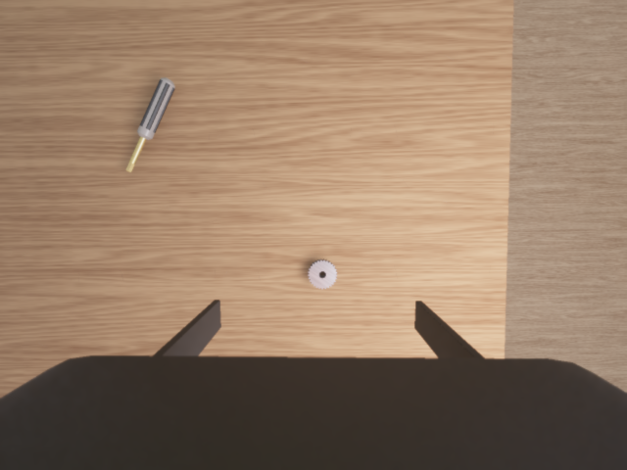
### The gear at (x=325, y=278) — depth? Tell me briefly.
29.2 centimeters from the camera.

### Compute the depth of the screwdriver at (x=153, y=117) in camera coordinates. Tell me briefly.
28.2 centimeters or so.

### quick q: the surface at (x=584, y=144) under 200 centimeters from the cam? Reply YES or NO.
YES

